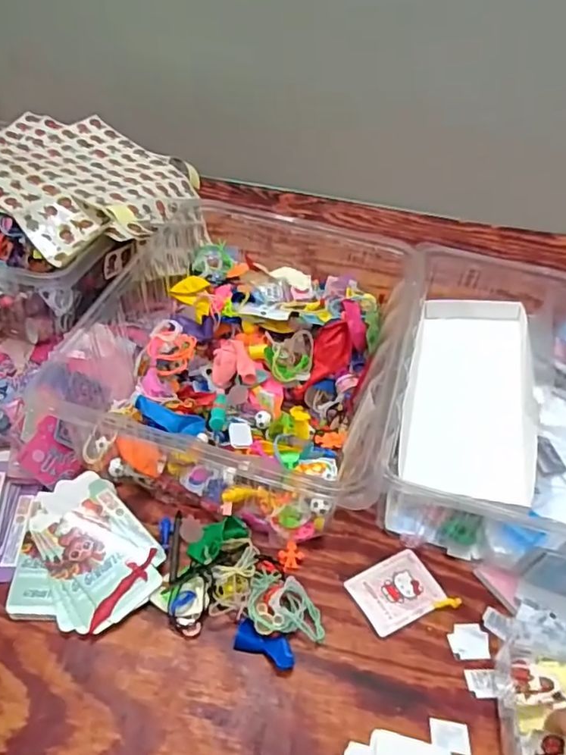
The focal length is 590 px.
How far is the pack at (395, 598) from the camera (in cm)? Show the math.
Opposite edges: (362, 611), (430, 572)
Physical size ≈ 8.0 cm
Size in the image = √((430 − 362)² + (611 − 572)²) = 78 px
Distance from the camera = focal length × physical size ÷ size in the image = 590 × 8.0 ÷ 78 = 60.5 cm
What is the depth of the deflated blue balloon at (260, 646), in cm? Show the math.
Opposite edges: (235, 631), (294, 659)
Physical size ≈ 6.1 cm
Size in the image = √((294 − 235)² + (659 − 631)²) = 65 px
Distance from the camera = focal length × physical size ÷ size in the image = 590 × 6.1 ÷ 65 = 55.4 cm
